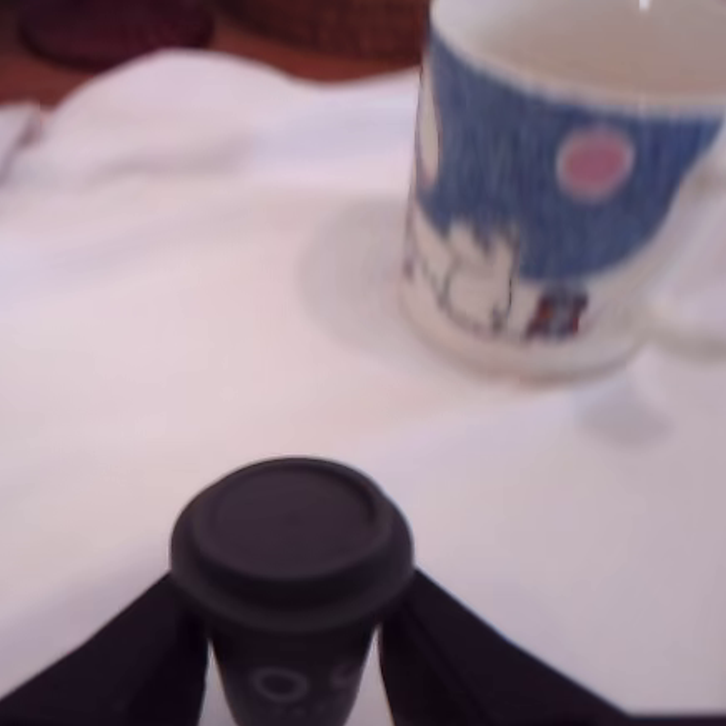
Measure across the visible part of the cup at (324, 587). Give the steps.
True size: about 2.8 cm
Opposite edges: (210, 638), (411, 550)
Size in the image = sqrt((411 - 210)^2 + (638 - 550)^2) = 219 px
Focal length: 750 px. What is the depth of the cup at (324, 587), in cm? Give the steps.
Depth = focal length * true size / size in the image = 750 * 2.8 / 219 = 9.6 cm
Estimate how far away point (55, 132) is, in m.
0.262
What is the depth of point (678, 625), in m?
0.149
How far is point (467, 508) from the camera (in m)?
0.166
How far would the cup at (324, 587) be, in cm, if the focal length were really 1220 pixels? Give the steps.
Depth = focal length * true size / size in the image = 1220 * 2.8 / 219 = 15.6 cm
